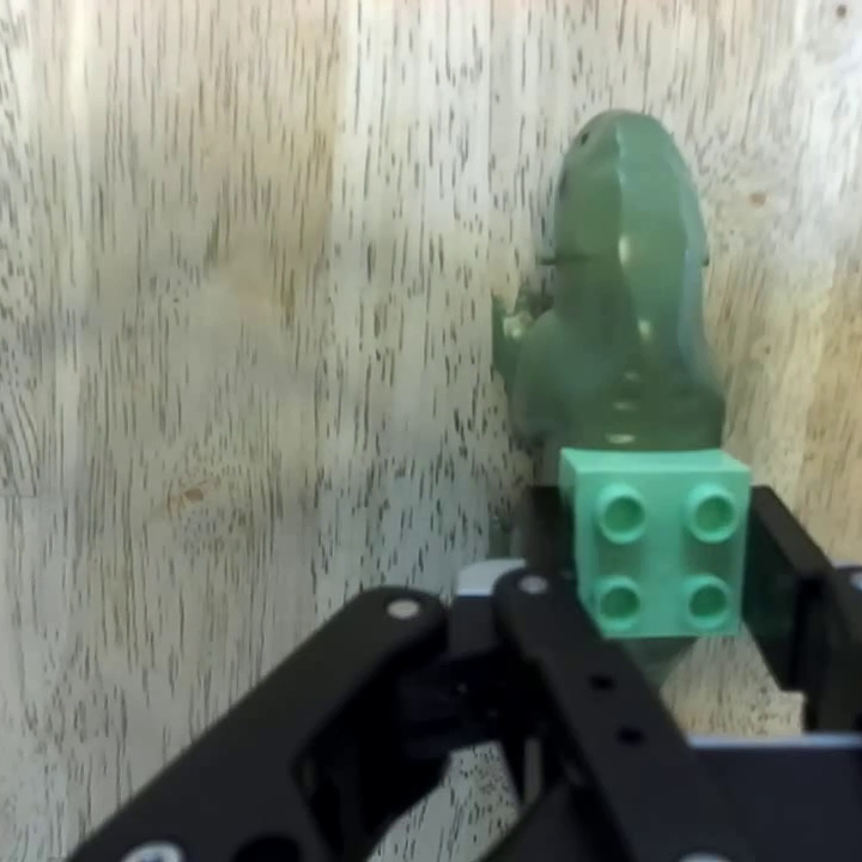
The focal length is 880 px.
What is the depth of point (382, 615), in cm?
11.6
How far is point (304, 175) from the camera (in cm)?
20.0
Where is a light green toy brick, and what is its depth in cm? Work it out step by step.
Location: (660, 501)
Endpoints: (653, 637), (655, 452)
Size in the image = √((655 − 653)² + (637 − 452)²) = 185 px
Actual size ≈ 3.3 cm
Depth = focal length × actual size ÷ size in the image = 880 × 3.3 ÷ 185 = 15.7 cm
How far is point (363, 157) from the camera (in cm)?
20.1
